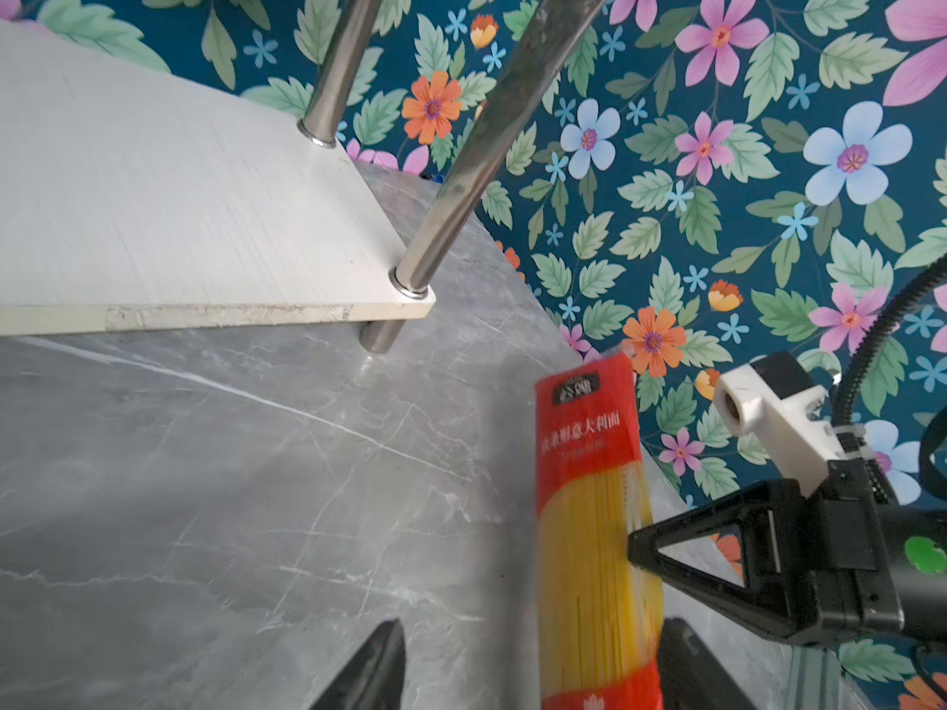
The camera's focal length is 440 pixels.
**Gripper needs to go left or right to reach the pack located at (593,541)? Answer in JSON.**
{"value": "right"}

